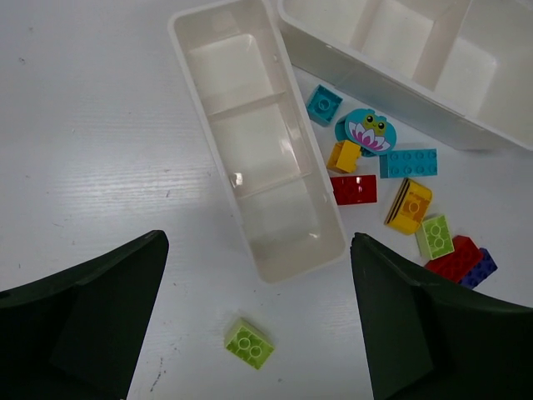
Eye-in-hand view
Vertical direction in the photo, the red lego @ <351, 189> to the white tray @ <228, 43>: up.
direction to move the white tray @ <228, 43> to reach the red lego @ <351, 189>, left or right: right
